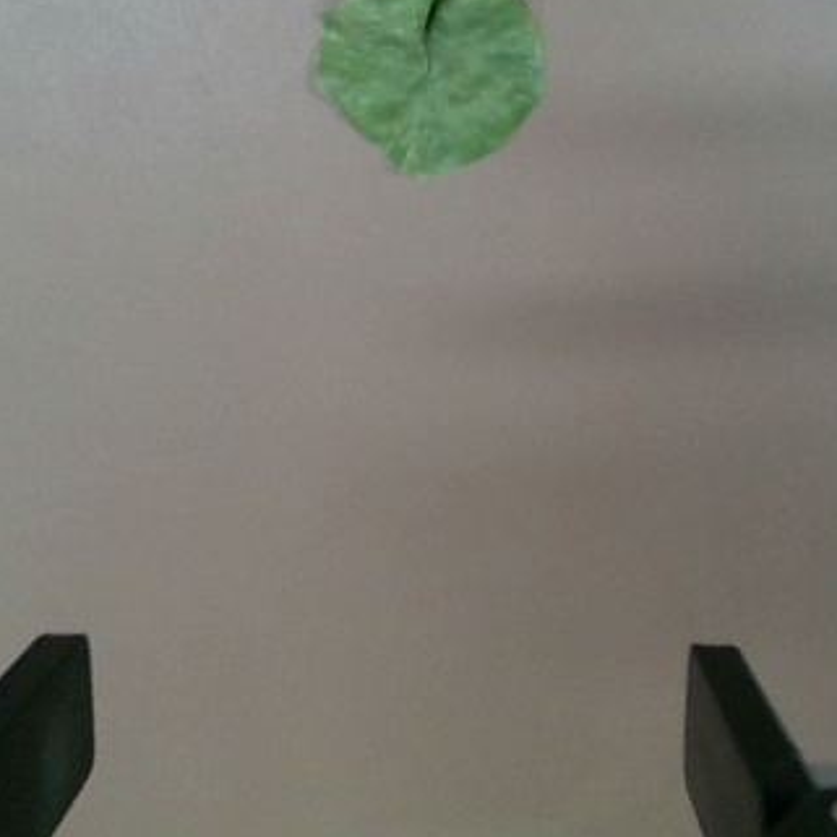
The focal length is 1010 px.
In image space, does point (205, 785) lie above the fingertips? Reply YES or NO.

NO

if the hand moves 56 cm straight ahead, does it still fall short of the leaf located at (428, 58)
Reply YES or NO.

NO

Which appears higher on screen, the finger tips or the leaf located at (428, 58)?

the leaf located at (428, 58)

